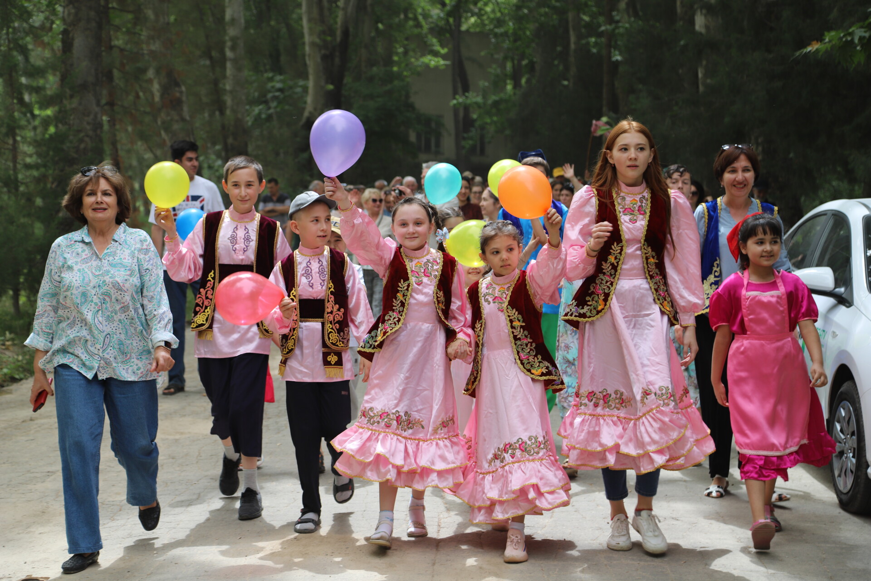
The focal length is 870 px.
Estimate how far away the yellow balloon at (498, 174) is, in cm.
614.5
